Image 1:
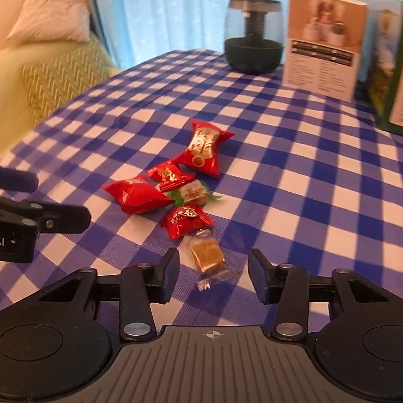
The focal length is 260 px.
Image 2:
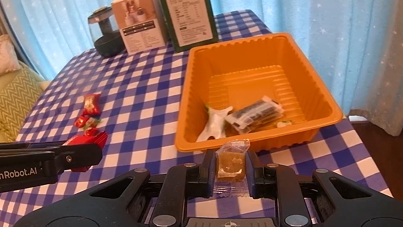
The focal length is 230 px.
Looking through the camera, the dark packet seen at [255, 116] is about 33.6 centimetres away.
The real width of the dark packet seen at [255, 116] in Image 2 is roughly 3.7 centimetres.
